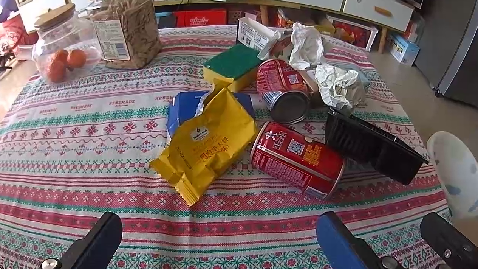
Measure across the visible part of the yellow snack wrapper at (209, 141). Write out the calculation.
Physical size ≈ 6.5 cm
Endpoints: (186, 120), (233, 163)
Apparent size = sqrt((233 - 186)^2 + (163 - 120)^2) = 64 px
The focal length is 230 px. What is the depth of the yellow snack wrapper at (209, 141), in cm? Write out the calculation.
Distance = focal length * physical size / apparent size = 230 * 6.5 / 64 = 23.4 cm
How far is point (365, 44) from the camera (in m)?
1.087
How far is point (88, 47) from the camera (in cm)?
36.2
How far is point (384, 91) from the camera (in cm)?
35.5
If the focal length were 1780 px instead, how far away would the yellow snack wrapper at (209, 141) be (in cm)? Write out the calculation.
Distance = focal length * physical size / apparent size = 1780 * 6.5 / 64 = 180.8 cm
